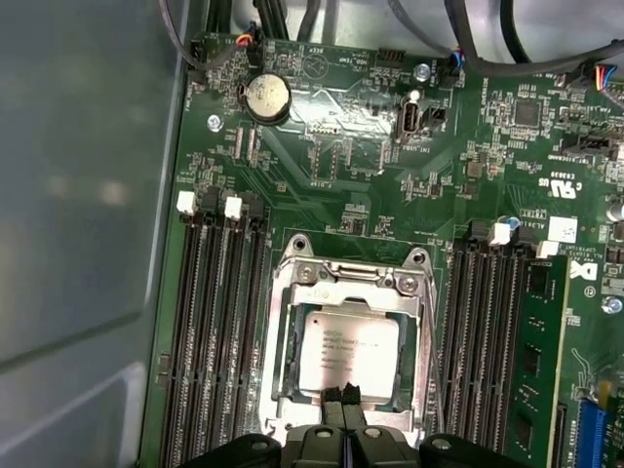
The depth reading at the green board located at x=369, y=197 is 18.1 centimeters.
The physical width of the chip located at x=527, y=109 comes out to 1.2 centimeters.
